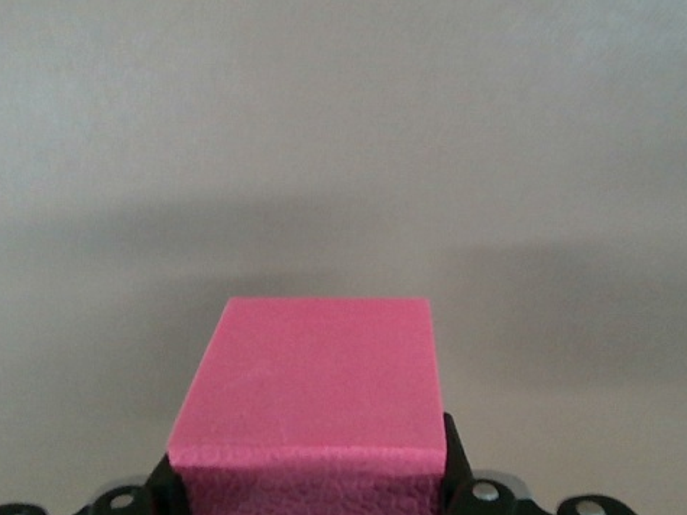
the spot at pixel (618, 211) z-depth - 28.2 cm.
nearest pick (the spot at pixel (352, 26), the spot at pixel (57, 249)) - The spot at pixel (352, 26).
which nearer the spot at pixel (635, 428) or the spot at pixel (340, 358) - The spot at pixel (340, 358).
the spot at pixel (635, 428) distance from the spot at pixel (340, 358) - 24.4 cm.
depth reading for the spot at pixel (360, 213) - 30.0 cm.
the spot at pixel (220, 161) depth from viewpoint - 30.3 cm.
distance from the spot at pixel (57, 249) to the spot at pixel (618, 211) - 31.3 cm.
